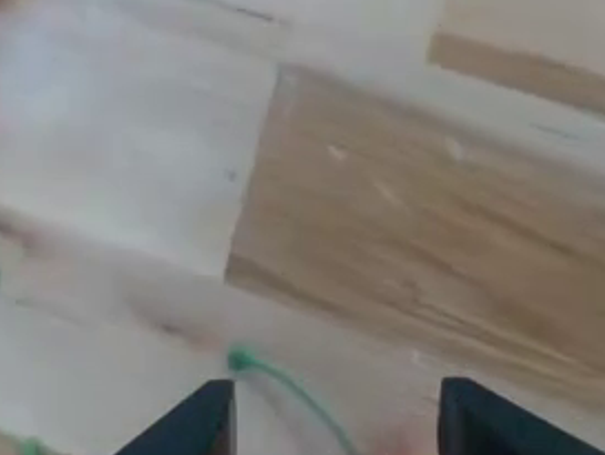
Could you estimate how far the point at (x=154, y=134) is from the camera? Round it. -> 0.12 m
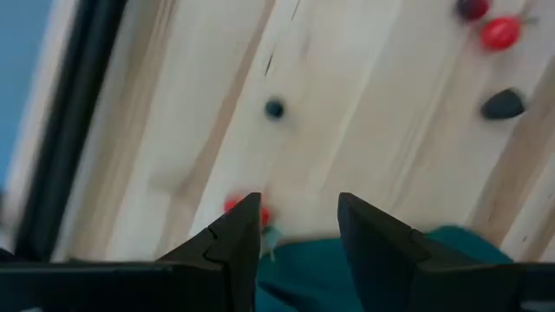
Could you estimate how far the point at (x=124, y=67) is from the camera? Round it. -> 0.20 m
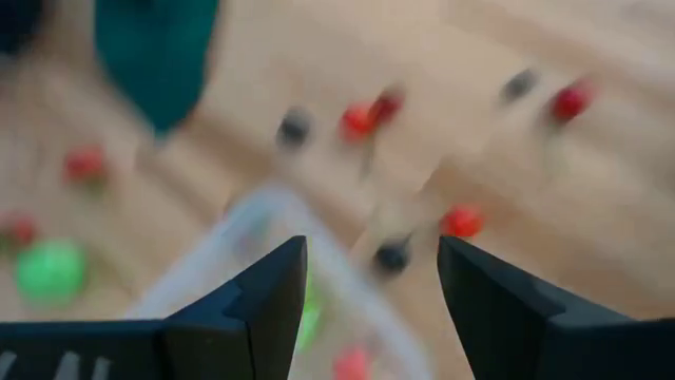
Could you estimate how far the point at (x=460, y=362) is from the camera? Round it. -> 0.25 m
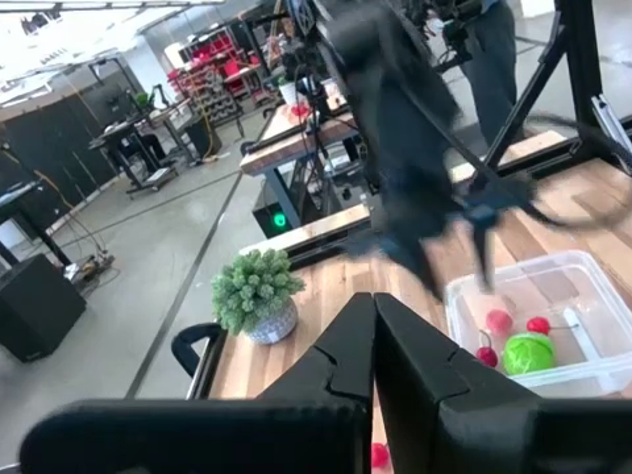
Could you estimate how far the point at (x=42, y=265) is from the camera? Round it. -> 2.99 m
